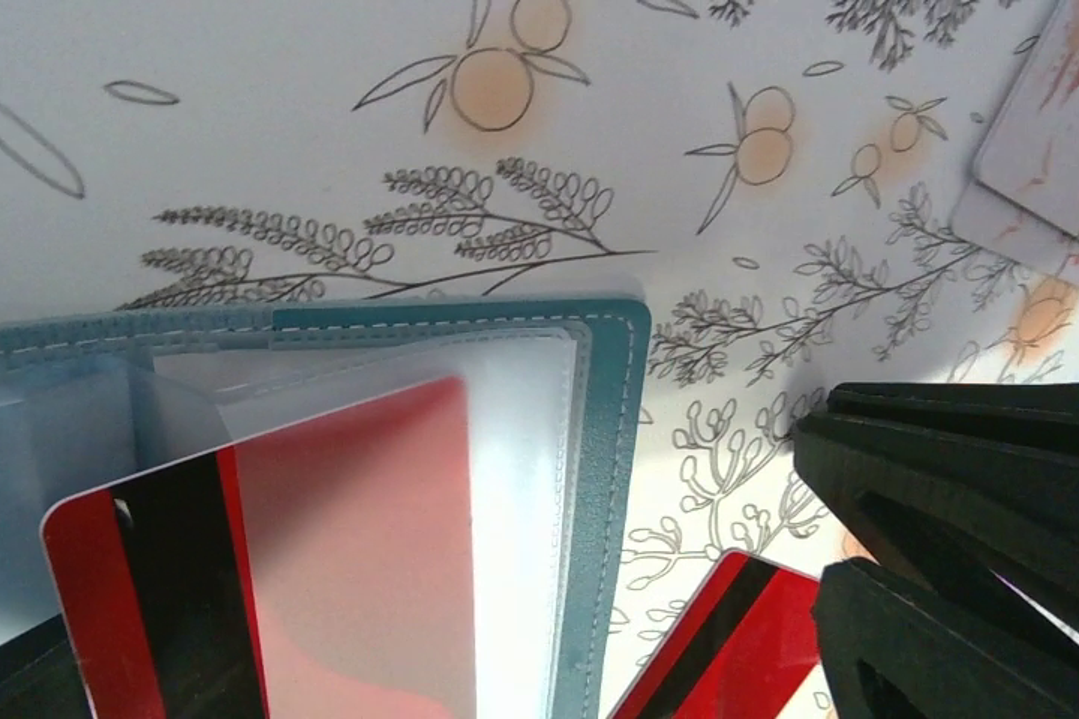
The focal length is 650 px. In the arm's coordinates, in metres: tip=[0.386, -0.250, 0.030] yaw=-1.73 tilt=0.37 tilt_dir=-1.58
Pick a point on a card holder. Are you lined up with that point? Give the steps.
Card holder: at (209, 375)
Going straight down, the gripper lands at: (477, 520)
Gap right in the picture: about -0.037 m
Gap up in the picture: about 0.034 m
Picture right, in the arm's axes = (cos(yaw), sin(yaw)) = (cos(-1.73), sin(-1.73)) = (-0.159, -0.987)
Picture up, in the arm's axes = (-sin(yaw), cos(yaw)) = (0.987, -0.159)
Move = gap right * picture right + gap up * picture up = -0.037 * (-0.159, -0.987) + 0.034 * (0.987, -0.159) = (0.039, 0.031) m
Goal = tip + move = (0.386, -0.250) + (0.039, 0.031) = (0.425, -0.219) m
Distance to move = sqrt(0.039^2 + 0.031^2) = 0.050 m
Lined up (within 0.02 m)? 0.050 >= 0.02, so no
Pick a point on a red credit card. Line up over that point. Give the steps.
Red credit card: at (729, 667)
Going straight down, the gripper lands at: (477, 520)
Gap right in the picture: about 0.061 m
Gap up in the picture: about -0.059 m
Picture right, in the arm's axes = (cos(yaw), sin(yaw)) = (cos(-1.73), sin(-1.73)) = (-0.159, -0.987)
Picture up, in the arm's axes = (-sin(yaw), cos(yaw)) = (0.987, -0.159)
Move = gap right * picture right + gap up * picture up = 0.061 * (-0.159, -0.987) + (-0.059) * (0.987, -0.159) = (-0.068, -0.051) m
Goal = tip + move = (0.386, -0.250) + (-0.068, -0.051) = (0.318, -0.301) m
Distance to move = sqrt((-0.068)^2 + (-0.051)^2) = 0.085 m
Lined up to begin with (within 0.02 m)? 0.085 >= 0.02, so no
